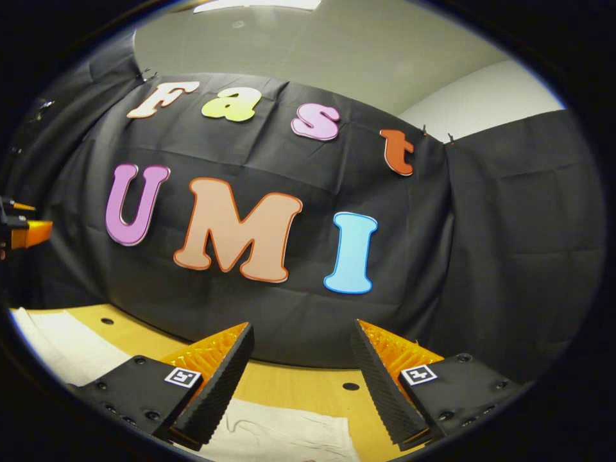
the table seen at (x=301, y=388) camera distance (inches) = 17.2
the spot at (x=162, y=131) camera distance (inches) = 21.3
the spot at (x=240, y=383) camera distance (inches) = 15.7
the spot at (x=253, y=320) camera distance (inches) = 22.7
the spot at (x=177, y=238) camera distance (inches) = 21.3
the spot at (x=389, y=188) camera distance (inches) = 29.6
